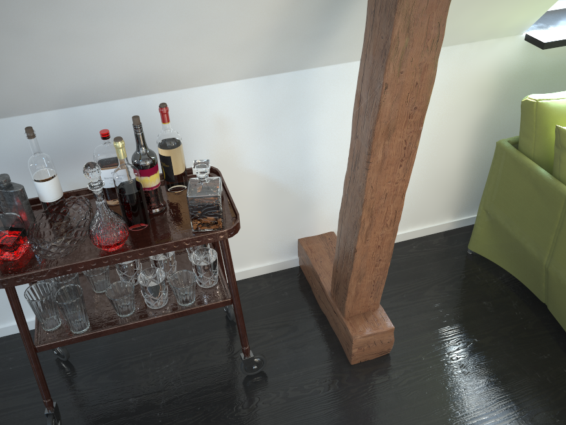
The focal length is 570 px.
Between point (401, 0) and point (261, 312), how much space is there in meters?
1.50

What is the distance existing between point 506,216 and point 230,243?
3.84ft

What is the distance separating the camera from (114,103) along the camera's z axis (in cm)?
198

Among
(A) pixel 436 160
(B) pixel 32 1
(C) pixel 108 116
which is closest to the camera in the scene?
(B) pixel 32 1

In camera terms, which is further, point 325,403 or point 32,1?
point 325,403

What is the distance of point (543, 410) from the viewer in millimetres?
2022

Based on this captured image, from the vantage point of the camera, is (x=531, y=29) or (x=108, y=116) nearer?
(x=108, y=116)

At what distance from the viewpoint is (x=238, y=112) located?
2.15 m

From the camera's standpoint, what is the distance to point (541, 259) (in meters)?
2.24

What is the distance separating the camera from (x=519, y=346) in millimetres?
2257

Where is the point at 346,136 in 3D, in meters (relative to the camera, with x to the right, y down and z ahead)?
(0.26, -0.31, 2.36)

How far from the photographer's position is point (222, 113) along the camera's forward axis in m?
2.13

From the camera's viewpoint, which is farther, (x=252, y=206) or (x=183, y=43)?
(x=252, y=206)

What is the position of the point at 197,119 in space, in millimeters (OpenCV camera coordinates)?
(-315, -340, 2112)

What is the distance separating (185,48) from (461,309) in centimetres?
154

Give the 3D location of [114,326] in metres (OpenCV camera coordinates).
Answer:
(-0.55, 0.37, 1.85)

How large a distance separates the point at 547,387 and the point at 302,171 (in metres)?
1.24

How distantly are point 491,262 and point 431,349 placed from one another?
0.63 meters

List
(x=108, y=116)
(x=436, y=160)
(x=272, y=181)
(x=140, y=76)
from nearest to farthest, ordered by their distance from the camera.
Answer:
(x=140, y=76), (x=108, y=116), (x=272, y=181), (x=436, y=160)

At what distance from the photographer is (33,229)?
1.68 meters

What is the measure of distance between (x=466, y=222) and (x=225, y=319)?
1.31 m

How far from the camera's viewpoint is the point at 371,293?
2141 mm

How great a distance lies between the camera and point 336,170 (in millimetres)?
2444
